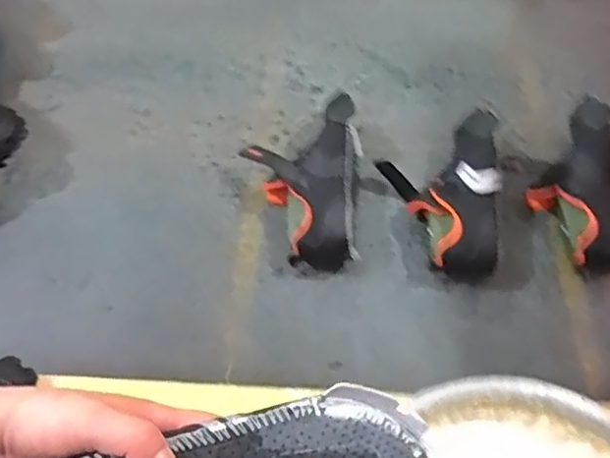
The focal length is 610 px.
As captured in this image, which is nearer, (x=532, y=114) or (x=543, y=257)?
(x=543, y=257)

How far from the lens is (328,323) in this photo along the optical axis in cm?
72.1

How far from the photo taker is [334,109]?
802mm

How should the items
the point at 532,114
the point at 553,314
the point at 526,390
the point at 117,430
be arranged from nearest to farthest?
1. the point at 117,430
2. the point at 526,390
3. the point at 553,314
4. the point at 532,114

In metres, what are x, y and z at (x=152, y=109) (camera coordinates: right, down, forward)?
(-0.221, -0.173, 0.889)

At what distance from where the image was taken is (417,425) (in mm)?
389

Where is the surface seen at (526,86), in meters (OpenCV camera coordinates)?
(0.337, -0.215, 0.926)

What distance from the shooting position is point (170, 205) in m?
0.800

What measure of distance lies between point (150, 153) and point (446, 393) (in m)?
0.507

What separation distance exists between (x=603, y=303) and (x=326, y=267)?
1.134 ft

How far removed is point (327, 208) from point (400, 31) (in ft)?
1.285

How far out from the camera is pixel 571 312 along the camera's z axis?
2.423 feet

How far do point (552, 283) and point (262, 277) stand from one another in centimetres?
35.9

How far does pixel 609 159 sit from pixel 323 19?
0.479 meters

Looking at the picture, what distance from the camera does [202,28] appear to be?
97.9cm

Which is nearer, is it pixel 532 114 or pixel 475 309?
pixel 475 309

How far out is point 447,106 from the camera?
2.903 feet

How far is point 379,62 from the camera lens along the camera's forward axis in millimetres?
935

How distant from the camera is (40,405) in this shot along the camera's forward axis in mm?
350

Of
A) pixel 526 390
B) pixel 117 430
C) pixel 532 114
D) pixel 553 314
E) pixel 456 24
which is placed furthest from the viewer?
pixel 456 24

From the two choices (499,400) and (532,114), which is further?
(532,114)

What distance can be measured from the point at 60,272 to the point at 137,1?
502 mm

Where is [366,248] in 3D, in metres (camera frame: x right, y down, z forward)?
(0.078, 0.024, 0.769)
